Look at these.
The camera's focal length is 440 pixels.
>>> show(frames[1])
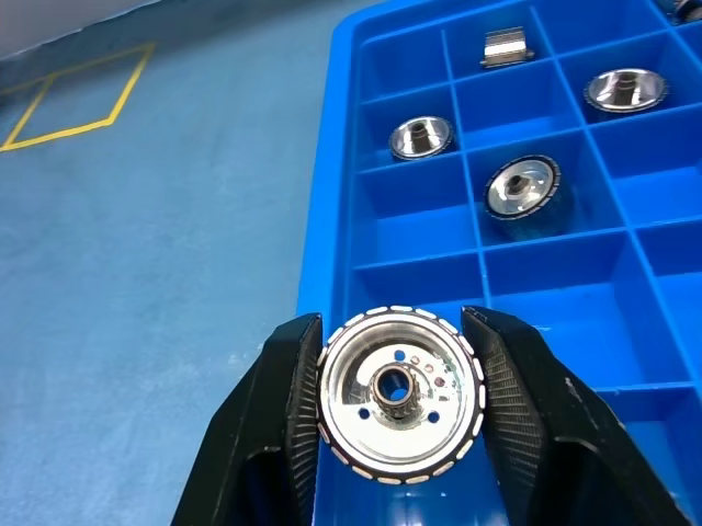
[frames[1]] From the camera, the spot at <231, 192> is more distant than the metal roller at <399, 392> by 18.4 cm.
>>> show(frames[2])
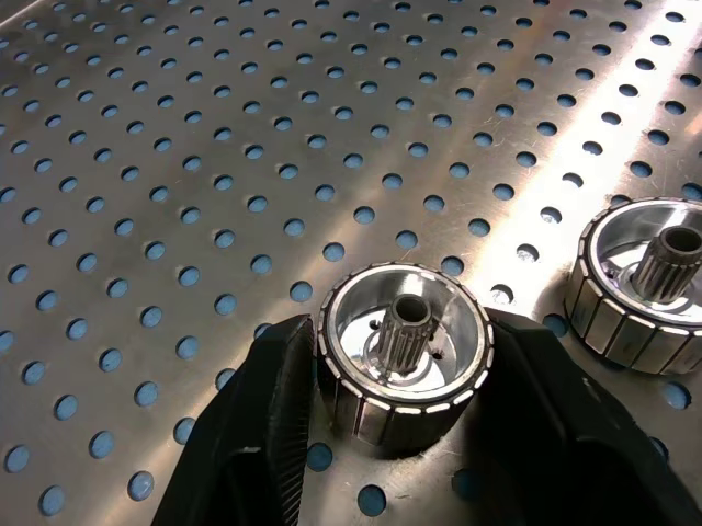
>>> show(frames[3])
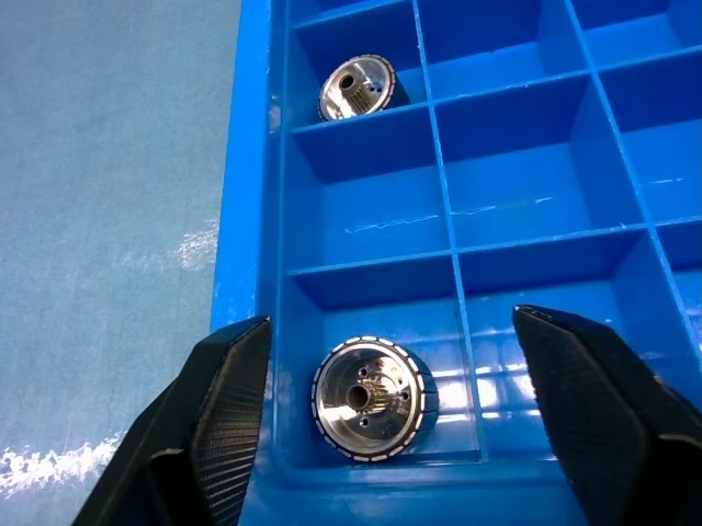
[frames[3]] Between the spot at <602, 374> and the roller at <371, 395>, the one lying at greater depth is the roller at <371, 395>.
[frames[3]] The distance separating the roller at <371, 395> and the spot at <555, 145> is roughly 12.2 cm.
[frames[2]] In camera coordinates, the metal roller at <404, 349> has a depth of 8.5 cm.
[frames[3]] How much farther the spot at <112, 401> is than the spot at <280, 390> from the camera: 5.9 cm.
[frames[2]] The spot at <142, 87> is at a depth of 17.4 cm.
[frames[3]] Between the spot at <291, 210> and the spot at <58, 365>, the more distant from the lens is the spot at <58, 365>.
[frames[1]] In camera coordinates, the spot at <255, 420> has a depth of 6.8 cm.
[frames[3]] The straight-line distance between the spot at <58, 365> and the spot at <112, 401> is 4.1 cm.
